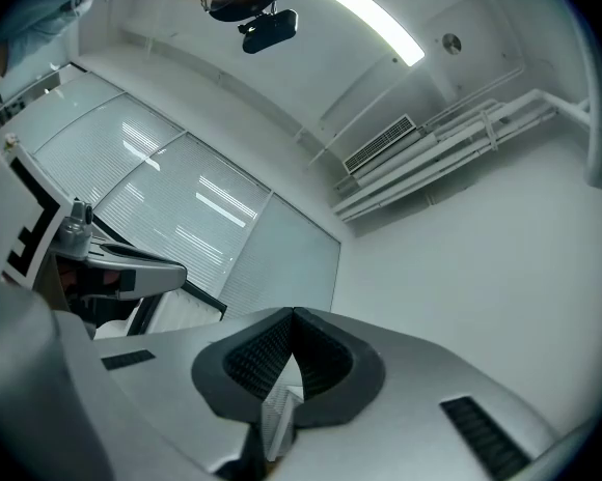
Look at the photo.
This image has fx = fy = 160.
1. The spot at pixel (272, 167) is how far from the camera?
approx. 169.0 cm
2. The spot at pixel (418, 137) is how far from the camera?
approx. 115.1 cm
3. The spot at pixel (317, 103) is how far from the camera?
approx. 156.5 cm
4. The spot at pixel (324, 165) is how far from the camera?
approx. 234.2 cm
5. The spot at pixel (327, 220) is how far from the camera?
approx. 199.7 cm
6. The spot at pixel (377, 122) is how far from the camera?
approx. 157.8 cm
